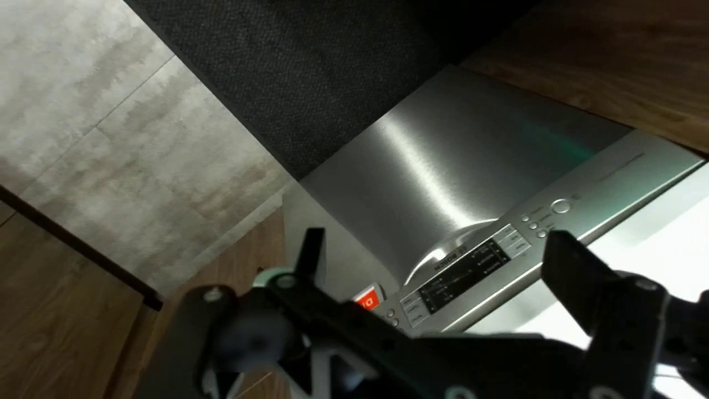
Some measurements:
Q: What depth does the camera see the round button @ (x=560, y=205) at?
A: 50.5 centimeters
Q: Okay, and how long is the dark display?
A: 12.0 centimeters
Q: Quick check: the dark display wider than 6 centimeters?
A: Nope
